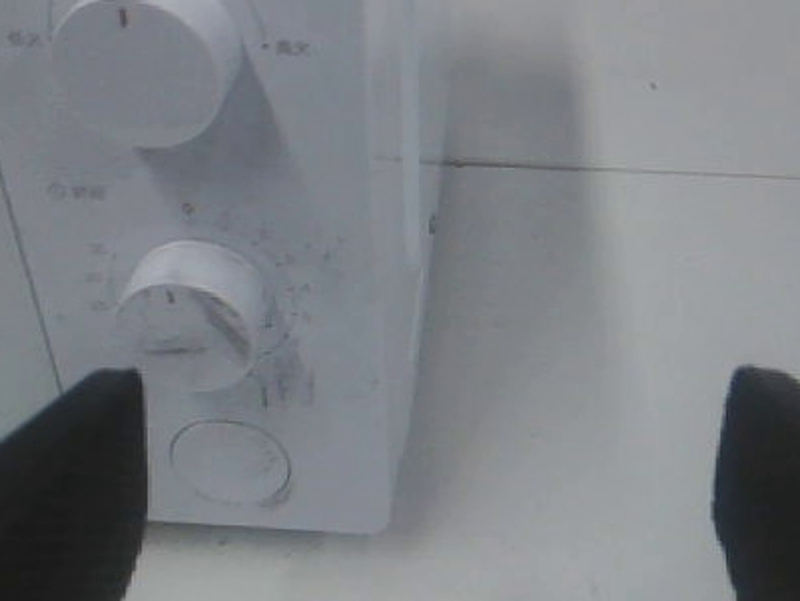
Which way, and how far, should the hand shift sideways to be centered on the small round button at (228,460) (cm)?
5.8 centimetres to the left
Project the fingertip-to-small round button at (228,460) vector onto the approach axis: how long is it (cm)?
14.6 centimetres
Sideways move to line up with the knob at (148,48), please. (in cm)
5.7 centimetres to the left
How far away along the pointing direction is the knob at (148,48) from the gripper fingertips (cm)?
10.3 centimetres
